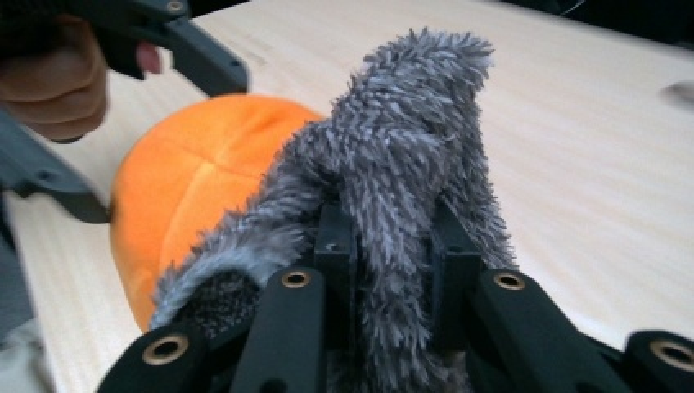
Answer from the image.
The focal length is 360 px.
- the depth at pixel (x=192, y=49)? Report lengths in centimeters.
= 13.3
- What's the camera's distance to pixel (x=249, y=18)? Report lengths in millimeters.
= 512
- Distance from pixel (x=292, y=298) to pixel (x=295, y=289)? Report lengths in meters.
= 0.003
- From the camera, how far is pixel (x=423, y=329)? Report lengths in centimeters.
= 7.4
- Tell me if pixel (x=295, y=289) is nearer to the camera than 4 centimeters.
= No.
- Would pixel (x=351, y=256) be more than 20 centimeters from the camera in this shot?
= No.
